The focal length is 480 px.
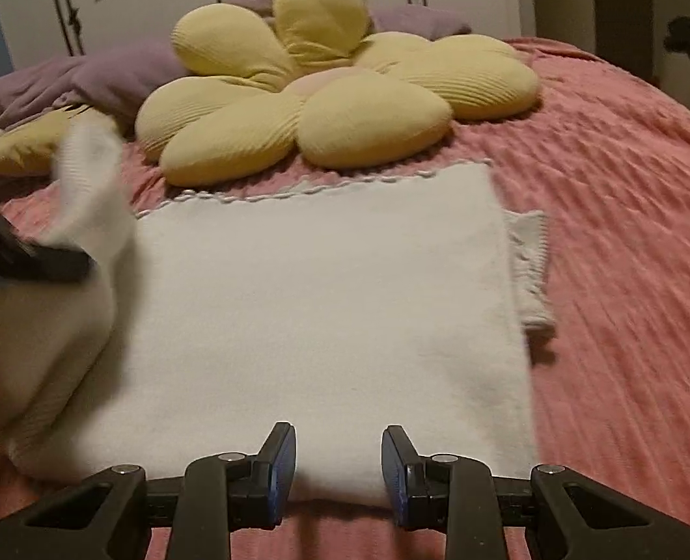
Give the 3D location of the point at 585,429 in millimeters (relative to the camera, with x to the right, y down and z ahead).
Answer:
(102, 61, 179)

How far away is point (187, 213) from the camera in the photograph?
388mm

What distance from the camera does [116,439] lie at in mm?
184

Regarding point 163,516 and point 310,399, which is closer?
point 163,516

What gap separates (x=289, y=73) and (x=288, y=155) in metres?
0.235

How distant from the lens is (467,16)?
1857 mm

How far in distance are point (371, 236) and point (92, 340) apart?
0.589 feet

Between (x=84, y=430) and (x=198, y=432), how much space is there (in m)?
0.068

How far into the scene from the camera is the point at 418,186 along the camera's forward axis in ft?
1.160

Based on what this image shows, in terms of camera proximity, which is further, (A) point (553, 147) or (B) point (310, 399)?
(A) point (553, 147)

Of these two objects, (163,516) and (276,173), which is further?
(276,173)

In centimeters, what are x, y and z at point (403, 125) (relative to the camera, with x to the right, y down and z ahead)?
(5.4, -14.3, 43.0)

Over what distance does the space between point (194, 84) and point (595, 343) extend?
0.602 m

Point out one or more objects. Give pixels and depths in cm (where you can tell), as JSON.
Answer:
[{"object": "raised fabric", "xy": [82, 220]}, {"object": "pink bedspread", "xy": [688, 306], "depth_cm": 22.0}, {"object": "purple blanket", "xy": [70, 78]}, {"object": "yellow flower-shaped cushion", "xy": [323, 97], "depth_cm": 49.1}, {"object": "white knit garment", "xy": [318, 306], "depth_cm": 25.6}]

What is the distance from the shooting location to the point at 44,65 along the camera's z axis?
0.960 metres

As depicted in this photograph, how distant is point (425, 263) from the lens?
27.1 centimetres

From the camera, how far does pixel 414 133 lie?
0.430 meters

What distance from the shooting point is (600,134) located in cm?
42.3
